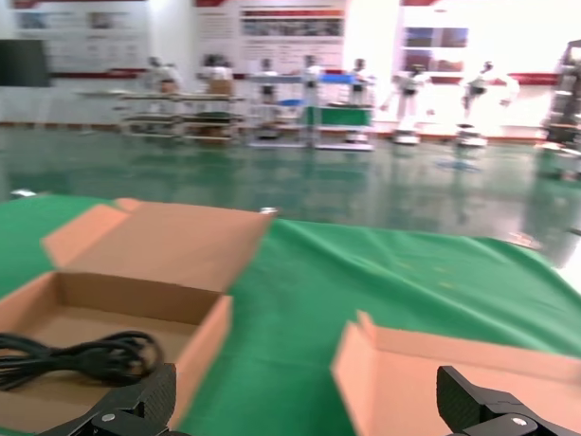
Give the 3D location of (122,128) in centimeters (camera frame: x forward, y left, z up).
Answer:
(567.4, 255.3, 136.4)

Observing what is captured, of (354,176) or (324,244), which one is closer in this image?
(324,244)

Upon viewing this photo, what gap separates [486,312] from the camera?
509 millimetres

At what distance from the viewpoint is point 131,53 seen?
5.451 metres

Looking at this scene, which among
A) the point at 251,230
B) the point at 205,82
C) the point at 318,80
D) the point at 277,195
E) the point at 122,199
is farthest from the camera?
the point at 205,82

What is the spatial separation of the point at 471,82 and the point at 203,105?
11.779ft

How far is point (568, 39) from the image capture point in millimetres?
4571

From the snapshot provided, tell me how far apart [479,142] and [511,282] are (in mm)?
5135

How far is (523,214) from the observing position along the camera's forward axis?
117.35 inches

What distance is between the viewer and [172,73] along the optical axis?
520.0 centimetres

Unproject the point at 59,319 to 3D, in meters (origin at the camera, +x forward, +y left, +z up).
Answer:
(0.457, 0.286, -0.126)

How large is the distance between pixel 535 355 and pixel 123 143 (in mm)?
5678

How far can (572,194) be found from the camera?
3585 millimetres

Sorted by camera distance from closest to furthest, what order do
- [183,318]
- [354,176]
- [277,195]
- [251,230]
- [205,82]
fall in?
[183,318]
[251,230]
[277,195]
[354,176]
[205,82]

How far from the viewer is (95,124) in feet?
18.943

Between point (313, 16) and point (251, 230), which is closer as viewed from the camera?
point (251, 230)

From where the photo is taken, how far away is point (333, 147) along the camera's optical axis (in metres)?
5.117

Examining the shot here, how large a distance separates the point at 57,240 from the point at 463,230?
267.3 centimetres

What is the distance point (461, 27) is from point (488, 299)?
527.4 centimetres

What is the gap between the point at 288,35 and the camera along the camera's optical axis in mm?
5072

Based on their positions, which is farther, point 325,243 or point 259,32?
point 259,32

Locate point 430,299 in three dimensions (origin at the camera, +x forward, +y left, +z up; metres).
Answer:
(0.538, -0.205, -0.119)

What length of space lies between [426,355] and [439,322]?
0.284ft
